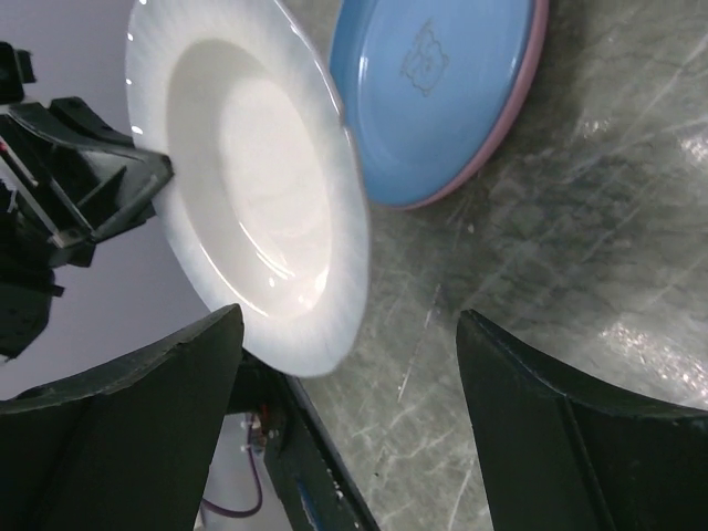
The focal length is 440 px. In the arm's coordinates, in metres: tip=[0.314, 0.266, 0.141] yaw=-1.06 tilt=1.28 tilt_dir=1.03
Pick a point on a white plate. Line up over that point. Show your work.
White plate: pixel (261, 209)
Where the gripper would land: (577, 315)
Gap right in the picture: about -0.106 m
Gap up in the picture: about 0.059 m
Picture right, in the arm's axes = (cos(yaw), sin(yaw)) = (cos(-1.06), sin(-1.06)) = (0.489, -0.872)
Picture up, in the arm's axes = (-sin(yaw), cos(yaw)) = (0.872, 0.489)
Move = gap right * picture right + gap up * picture up = -0.106 * (0.489, -0.872) + 0.059 * (0.872, 0.489) = (0.000, 0.121) m
Goal = tip + move = (0.314, 0.266) + (0.000, 0.121) = (0.314, 0.387) m
Distance to move = sqrt(0.000^2 + 0.121^2) = 0.121 m
Lined up already (within 0.02 m)? 0.121 >= 0.02, so no
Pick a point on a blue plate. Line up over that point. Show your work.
Blue plate: pixel (424, 69)
Where the gripper would land: (577, 315)
Gap right in the picture: about -0.091 m
Gap up in the picture: about 0.168 m
Picture right, in the arm's axes = (cos(yaw), sin(yaw)) = (cos(-1.06), sin(-1.06)) = (0.489, -0.872)
Picture up, in the arm's axes = (-sin(yaw), cos(yaw)) = (0.872, 0.489)
Move = gap right * picture right + gap up * picture up = -0.091 * (0.489, -0.872) + 0.168 * (0.872, 0.489) = (0.102, 0.162) m
Goal = tip + move = (0.314, 0.266) + (0.102, 0.162) = (0.416, 0.428) m
Distance to move = sqrt(0.102^2 + 0.162^2) = 0.191 m
Lined up already (within 0.02 m)? 0.191 >= 0.02, so no
